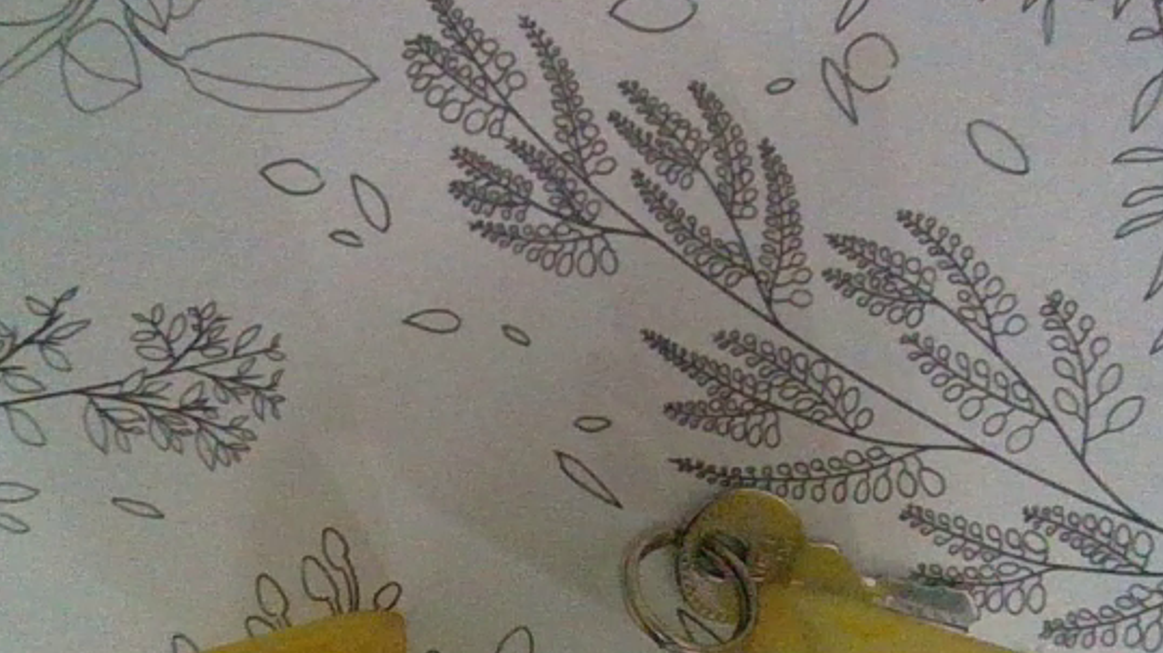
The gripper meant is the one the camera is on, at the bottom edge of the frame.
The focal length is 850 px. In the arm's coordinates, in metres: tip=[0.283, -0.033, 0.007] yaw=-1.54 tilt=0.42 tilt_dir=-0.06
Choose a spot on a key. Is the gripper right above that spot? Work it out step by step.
Key: at (762, 543)
Going straight down, the gripper lands at: (585, 631)
Gap right in the image ~ 0.019 m
Gap up in the image ~ 0.009 m
Image right, in the arm's axes = (cos(yaw), sin(yaw)) = (cos(-1.54), sin(-1.54)) = (0.031, -1.000)
Image up, in the arm's axes = (-sin(yaw), cos(yaw)) = (1.000, 0.031)
Move = gap right * image right + gap up * image up = 0.019 * (0.031, -1.000) + 0.009 * (1.000, 0.031) = (0.010, -0.019) m
New position = tip + move = (0.283, -0.033) + (0.010, -0.019) = (0.293, -0.052) m
Length of the move = sqrt(0.010**2 + (-0.019)**2) = 0.021 m
Lined up (within 0.02 m)? 0.021 >= 0.02, so no
